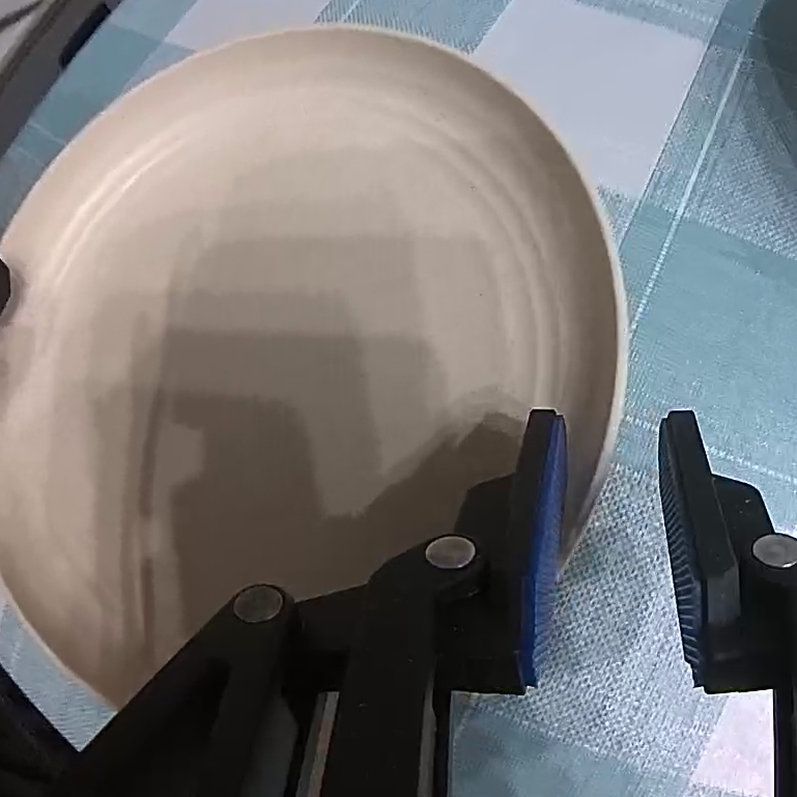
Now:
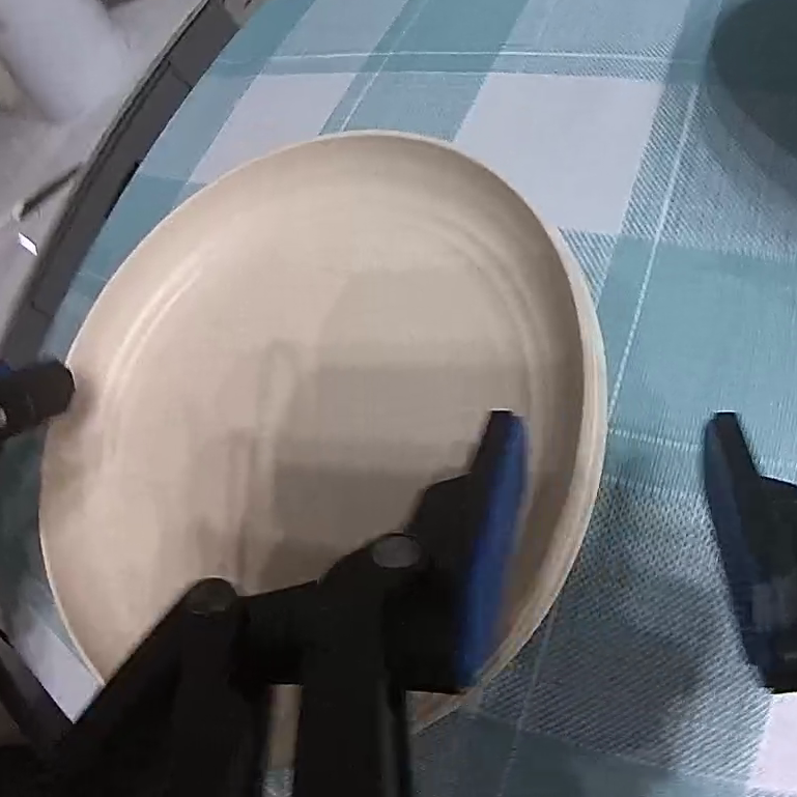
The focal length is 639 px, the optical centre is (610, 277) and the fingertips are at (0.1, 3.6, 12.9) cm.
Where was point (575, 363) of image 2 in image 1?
[598, 341]
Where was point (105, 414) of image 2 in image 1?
[40, 303]
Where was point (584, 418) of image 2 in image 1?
[612, 407]
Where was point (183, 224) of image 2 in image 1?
[160, 96]
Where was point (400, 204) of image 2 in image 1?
[411, 116]
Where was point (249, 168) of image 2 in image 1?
[244, 45]
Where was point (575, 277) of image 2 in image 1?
[612, 246]
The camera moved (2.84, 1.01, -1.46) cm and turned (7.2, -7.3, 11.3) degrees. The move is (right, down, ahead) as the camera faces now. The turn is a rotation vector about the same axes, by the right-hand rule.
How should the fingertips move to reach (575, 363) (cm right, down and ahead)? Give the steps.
Same point in image 1: (598, 341)
Lens distortion: small
With the camera's turn undone = (598, 341) rotated by (-7.2, 7.3, -11.3) degrees = (701, 417)
Shift in x = 701 − 575 = 126 px
Pixels from centre = 701 − 610 = 91 px
Depth = (focal length × move right − pixels from centre × move ahead) ÷ shift = (639 × 2.84 − 91 × (-1.46)) ÷ 126 = (1814.76 − (-132.86)) ÷ 126 = 1947.62 ÷ 126 = 15.5 cm
Right of the camera = (x − centre x) × depth ÷ focal length = (575 − 610) × 15.5 ÷ 639 = -0.8 cm
Down from the camera = (y − centre y) × depth ÷ focal length = (363 − 277) × 15.5 ÷ 639 = 2.1 cm
Offset = (right, down, depth) − fingertips = (-0.8, 2.1, 15.5) − (0.1, 3.6, 12.9) = (-0.9, -1.5, 2.6) cm
Would the fingertips close on that exact spot? no
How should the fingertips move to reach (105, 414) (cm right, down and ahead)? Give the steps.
Same point in image 1: (40, 303)
Lens distortion: too large to triangulate
Estimated depth ≈ 17.1 cm
Right of the camera ≈ -18.1 cm
Down from the camera ≈ 4.9 cm
Offset = (right, down, depth) − fingertips = (-18.1, 4.9, 17.1) − (0.1, 3.6, 12.9) = (-18.2, 1.3, 4.2) cm
Would the fingertips close on that exact spot? no
